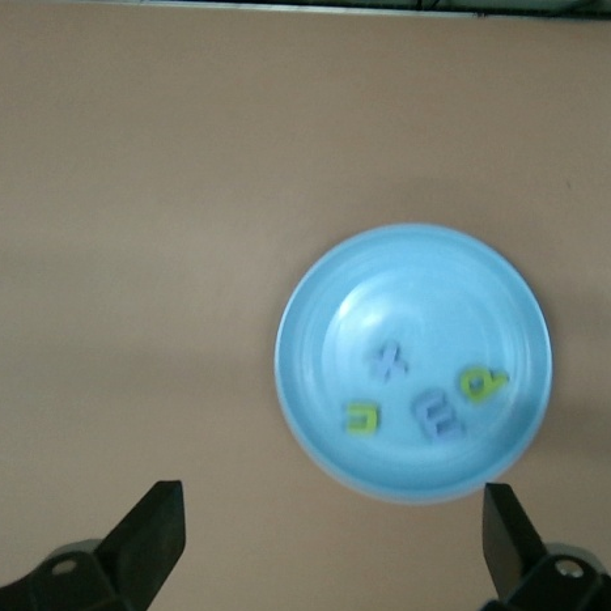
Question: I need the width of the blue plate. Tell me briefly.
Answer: The width across the blue plate works out to 19.8cm.

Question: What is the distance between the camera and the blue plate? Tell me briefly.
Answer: From the lens, the blue plate is about 38.9cm away.

